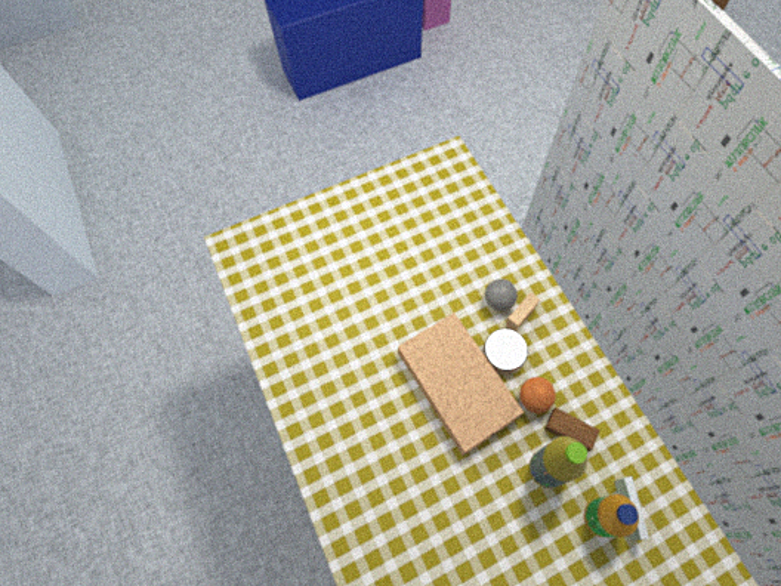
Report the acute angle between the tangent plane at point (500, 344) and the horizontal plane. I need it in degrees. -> Approx. 0°.
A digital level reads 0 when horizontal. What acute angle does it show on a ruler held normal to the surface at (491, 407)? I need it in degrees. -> Approx. 90°.
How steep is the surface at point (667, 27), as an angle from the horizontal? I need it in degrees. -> Approx. 90°.
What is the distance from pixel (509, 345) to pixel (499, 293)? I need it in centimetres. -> Approx. 10.3 cm.
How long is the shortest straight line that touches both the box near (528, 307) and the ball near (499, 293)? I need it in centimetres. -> Approx. 1.0 cm.
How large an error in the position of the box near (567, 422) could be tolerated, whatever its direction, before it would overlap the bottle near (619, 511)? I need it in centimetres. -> Approx. 7.9 cm.
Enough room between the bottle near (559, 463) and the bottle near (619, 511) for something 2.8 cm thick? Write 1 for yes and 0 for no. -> 1
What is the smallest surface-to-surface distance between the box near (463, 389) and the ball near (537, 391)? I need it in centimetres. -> Approx. 1.2 cm.
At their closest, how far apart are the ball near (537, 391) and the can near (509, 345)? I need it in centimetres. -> Approx. 2.7 cm.
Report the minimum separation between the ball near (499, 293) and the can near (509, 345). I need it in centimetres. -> Approx. 3.9 cm.
